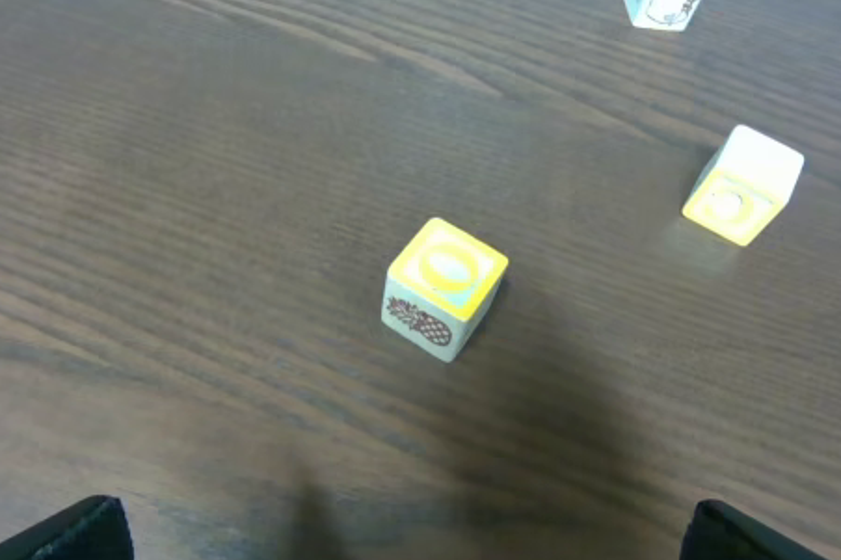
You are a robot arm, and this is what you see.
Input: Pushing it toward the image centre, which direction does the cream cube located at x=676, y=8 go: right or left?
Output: Left.
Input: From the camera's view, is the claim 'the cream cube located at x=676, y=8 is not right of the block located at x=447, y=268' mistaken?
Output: Yes.
